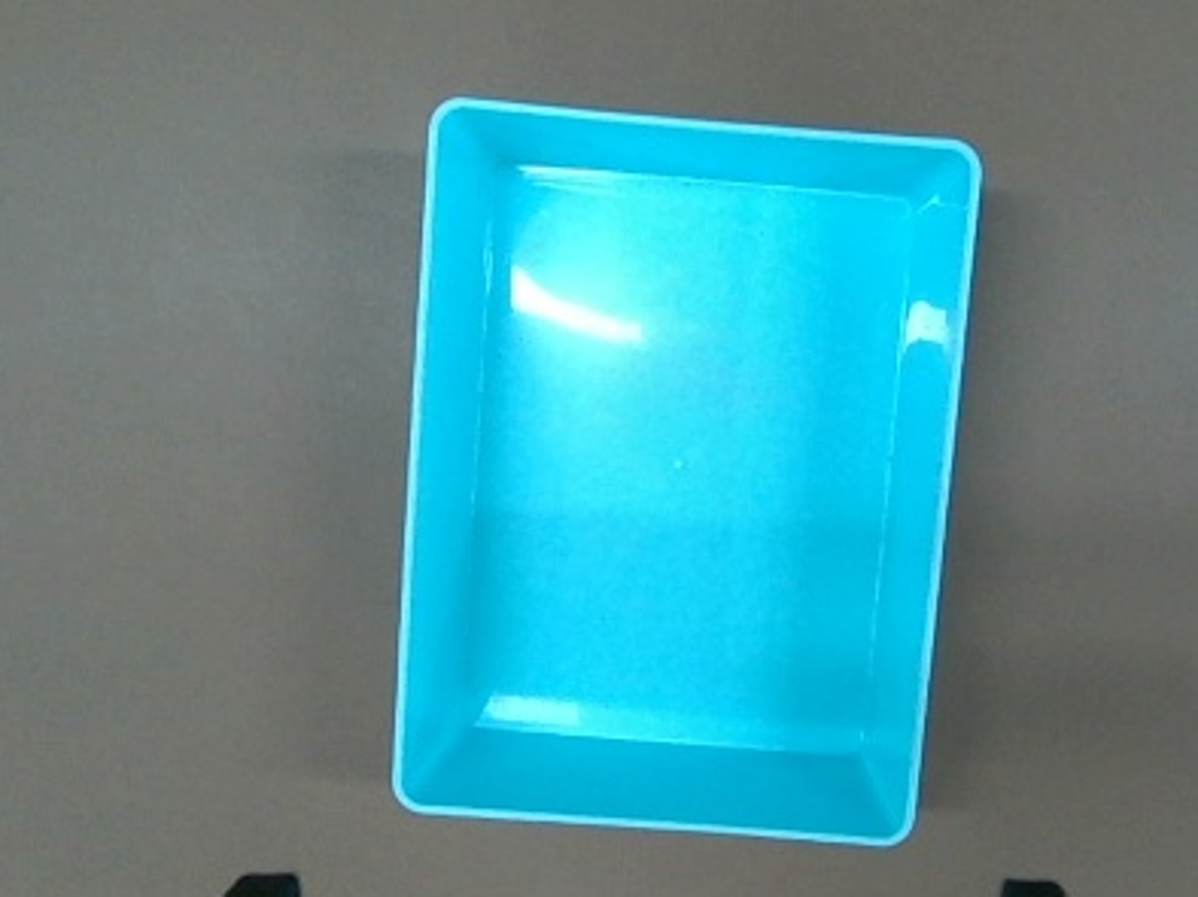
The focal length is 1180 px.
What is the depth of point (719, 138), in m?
0.53
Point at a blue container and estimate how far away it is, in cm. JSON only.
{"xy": [691, 329], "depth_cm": 62.0}
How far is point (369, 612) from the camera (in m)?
0.63
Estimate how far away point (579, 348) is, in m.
0.62
